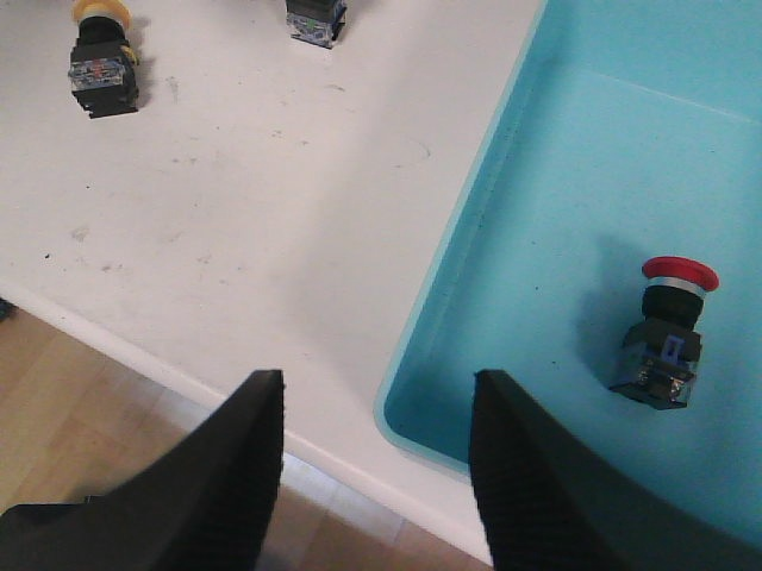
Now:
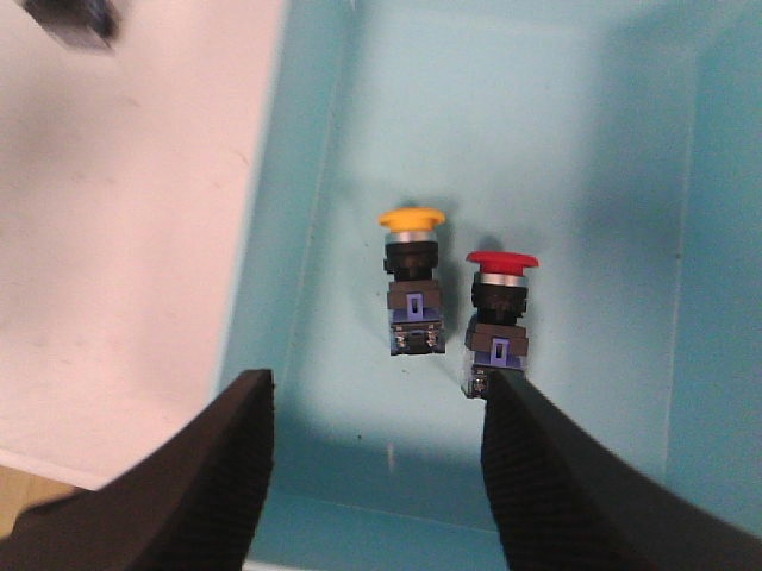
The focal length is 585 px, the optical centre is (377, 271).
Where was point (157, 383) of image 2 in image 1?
[304, 322]
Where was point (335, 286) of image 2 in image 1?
[495, 271]
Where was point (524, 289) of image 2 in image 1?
[701, 300]
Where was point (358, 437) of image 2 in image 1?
hidden
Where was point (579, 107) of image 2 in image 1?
[745, 175]
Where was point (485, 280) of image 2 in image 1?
[667, 282]
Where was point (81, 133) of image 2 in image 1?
[288, 101]
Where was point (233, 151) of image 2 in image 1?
[418, 144]
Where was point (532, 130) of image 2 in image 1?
[700, 183]
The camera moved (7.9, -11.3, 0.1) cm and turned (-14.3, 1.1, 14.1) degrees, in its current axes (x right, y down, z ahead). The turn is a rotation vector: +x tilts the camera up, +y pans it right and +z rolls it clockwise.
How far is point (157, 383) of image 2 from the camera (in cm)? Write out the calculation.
Match in image 1: (304, 322)
Lens distortion: small
Without the rotation = (304, 322) rotated by (14.3, -1.1, -14.1) degrees = (289, 194)
Shift in y = 194 − 383 = -189 px
Pixels from centre = 194 − 271 = -77 px
Depth = (focal length × move down − pixels from centre × move ahead) ÷ shift = (585 × (-11.3) − (-77) × 0.1) ÷ (-189) = (-6610.5 − (-7.7)) ÷ (-189) = -6602.8 ÷ (-189) = 34.9 cm
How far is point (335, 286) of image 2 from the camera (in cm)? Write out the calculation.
Match in image 1: (495, 271)
Lens distortion: small
Without the rotation = (495, 271) rotated by (14.3, -1.1, -14.1) degrees = (466, 95)
Shift in y = 95 − 286 = -191 px
Pixels from centre = 95 − 271 = -176 px
Depth = (focal length × move down − pixels from centre × move ahead) ÷ shift = (585 × (-11.3) − (-176) × 0.1) ÷ (-191) = (-6610.5 − (-17.6)) ÷ (-191) = -6592.9 ÷ (-191) = 34.5 cm
